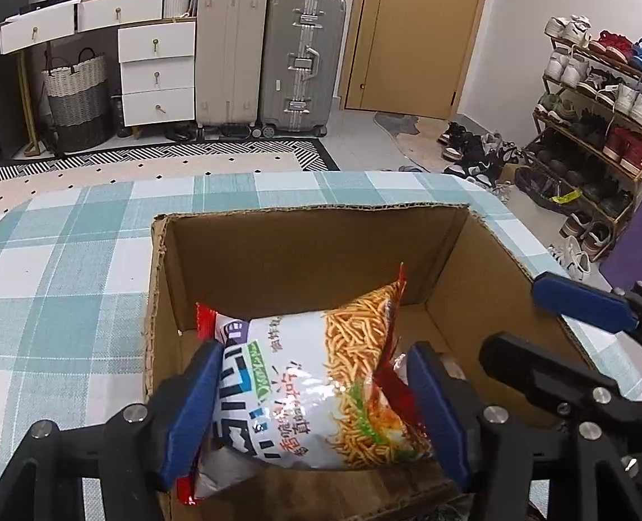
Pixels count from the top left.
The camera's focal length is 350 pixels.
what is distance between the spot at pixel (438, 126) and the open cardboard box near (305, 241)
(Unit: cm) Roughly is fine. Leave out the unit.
317
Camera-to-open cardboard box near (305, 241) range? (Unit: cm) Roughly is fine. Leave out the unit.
26
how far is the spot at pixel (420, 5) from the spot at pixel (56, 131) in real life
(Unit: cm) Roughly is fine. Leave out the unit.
306
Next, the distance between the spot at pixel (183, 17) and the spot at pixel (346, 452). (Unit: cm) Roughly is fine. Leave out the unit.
200
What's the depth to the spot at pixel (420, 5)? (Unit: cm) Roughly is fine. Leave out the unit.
238
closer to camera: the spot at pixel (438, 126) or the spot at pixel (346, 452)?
spot at pixel (346, 452)
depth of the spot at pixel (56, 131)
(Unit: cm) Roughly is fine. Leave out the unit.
159
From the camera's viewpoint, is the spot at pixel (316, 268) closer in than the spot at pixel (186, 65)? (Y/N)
Y
